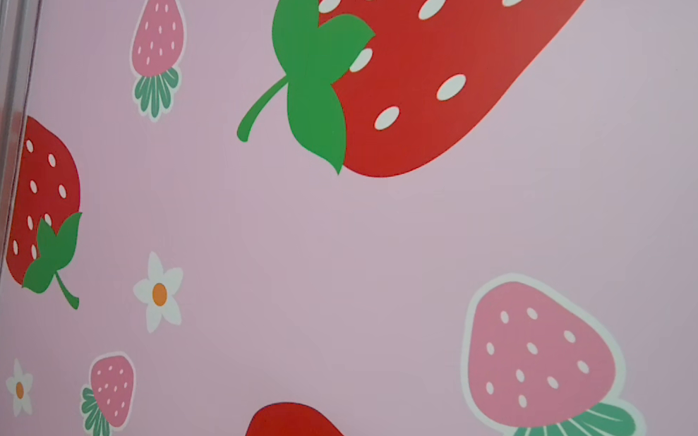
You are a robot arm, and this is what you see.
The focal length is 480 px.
Along the camera's viewing axis, pixel (345, 85) is 0.308 metres out.
Along the camera's viewing axis, pixel (314, 380) is 0.301 metres out.
Along the camera's viewing axis, pixel (659, 59) is 0.240 metres out.
Along the camera's viewing axis, pixel (488, 178) is 0.265 metres out.
Along the camera's viewing axis, pixel (45, 291) is 0.455 metres out.
Along the camera's viewing axis, pixel (128, 132) is 0.404 metres out.
